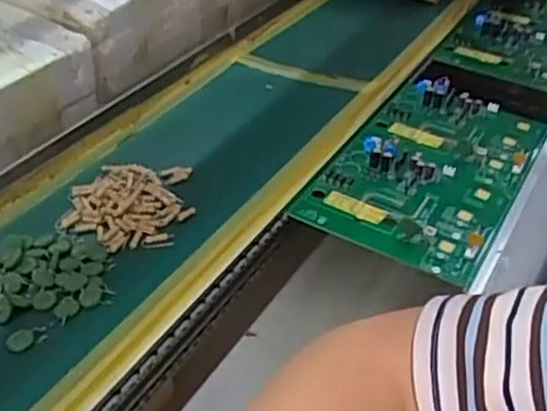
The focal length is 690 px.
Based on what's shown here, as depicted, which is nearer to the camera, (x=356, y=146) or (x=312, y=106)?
(x=356, y=146)

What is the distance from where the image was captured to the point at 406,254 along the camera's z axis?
1.806 ft

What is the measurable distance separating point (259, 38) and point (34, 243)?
470 millimetres

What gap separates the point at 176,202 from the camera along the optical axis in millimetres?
558

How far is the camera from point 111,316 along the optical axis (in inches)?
18.36

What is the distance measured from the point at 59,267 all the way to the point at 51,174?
122 millimetres

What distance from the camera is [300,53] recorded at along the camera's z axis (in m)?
1.006

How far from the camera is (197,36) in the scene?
84.8 cm

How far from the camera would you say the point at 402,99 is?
0.736 meters

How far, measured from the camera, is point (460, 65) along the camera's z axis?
0.810 m

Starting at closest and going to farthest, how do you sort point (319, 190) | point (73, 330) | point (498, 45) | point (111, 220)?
point (73, 330)
point (111, 220)
point (319, 190)
point (498, 45)

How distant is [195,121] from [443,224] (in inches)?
11.18

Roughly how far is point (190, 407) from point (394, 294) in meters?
0.240

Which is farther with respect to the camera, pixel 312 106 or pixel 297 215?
pixel 312 106

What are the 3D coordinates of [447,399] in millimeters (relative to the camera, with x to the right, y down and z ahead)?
(80, 89, 318)

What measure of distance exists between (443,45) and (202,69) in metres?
0.318

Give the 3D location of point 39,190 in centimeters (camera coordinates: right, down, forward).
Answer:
(-20.2, -1.3, 58.6)

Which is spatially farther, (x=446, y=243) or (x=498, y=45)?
(x=498, y=45)

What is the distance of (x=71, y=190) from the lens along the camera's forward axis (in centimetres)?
57.8

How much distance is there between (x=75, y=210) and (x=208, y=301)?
141 millimetres

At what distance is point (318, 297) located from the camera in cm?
64.9

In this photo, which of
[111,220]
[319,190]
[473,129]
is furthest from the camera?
[473,129]

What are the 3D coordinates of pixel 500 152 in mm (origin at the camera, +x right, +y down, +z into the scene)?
(218, -51, 665)
